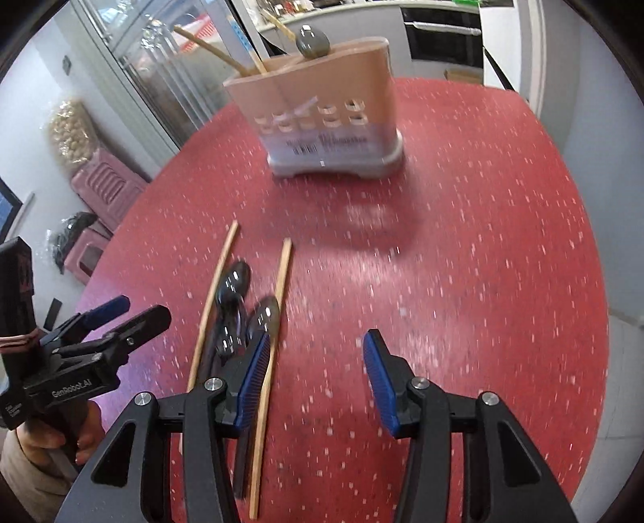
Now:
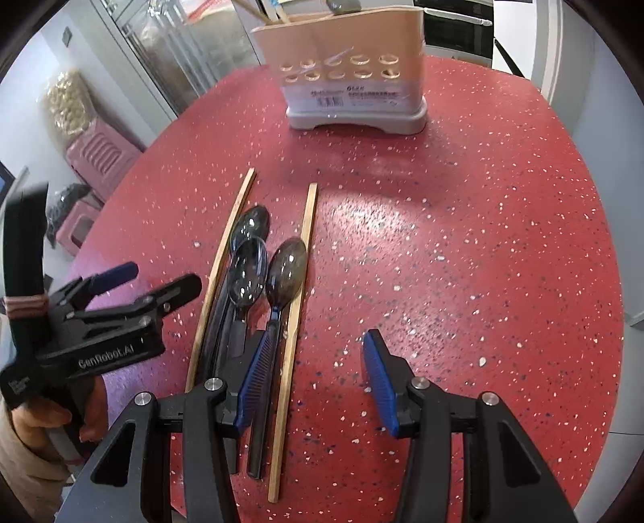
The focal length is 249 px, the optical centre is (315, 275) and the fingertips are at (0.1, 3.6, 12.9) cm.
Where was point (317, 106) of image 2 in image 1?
[293, 154]
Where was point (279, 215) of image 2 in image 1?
[258, 270]
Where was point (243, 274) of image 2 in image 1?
[225, 328]
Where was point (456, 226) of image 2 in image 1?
[422, 277]
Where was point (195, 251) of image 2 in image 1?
[188, 301]
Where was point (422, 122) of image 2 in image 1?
[396, 164]
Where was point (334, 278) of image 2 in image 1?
[304, 332]
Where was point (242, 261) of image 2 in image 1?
[226, 314]
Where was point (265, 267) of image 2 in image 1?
[244, 321]
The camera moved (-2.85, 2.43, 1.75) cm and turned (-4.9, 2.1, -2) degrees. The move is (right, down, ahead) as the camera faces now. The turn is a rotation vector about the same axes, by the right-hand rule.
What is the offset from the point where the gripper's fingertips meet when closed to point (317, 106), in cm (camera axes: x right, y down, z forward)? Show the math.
Match in image 1: (293, 154)
Lens distortion: noticeable, but triangulation still works here
Corrected for the turn = (293, 154) rotated by (4.9, -2.1, 2) degrees = (287, 125)
Disparity in x = 287 - 317 = -30 px
Pixels from centre = 287 - 315 = -28 px
Depth = (focal length * move right - pixels from centre * move ahead) / disparity = (249 * (-2.85) - (-28) * 1.75) / (-30) = (-709.65 - (-49)) / (-30) = -660.65 / (-30) = 22.0 cm
Right of the camera ~ 0.2 cm
Down from the camera ~ -18.0 cm
Offset = (right, down, depth) - fingertips = (0.2, -18.0, 22.0) - (0.1, 3.6, 12.9) = (0.1, -21.6, 9.1) cm
Between the fingers? no
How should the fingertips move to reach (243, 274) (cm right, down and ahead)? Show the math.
Match in image 1: (225, 328)
Lens distortion: too large to triangulate
Estimated depth ~ 16.9 cm
Right of the camera ~ -5.1 cm
Down from the camera ~ -0.1 cm
Offset = (right, down, depth) - fingertips = (-5.1, -0.1, 16.9) - (0.1, 3.6, 12.9) = (-5.2, -3.7, 4.0) cm
Between the fingers? no
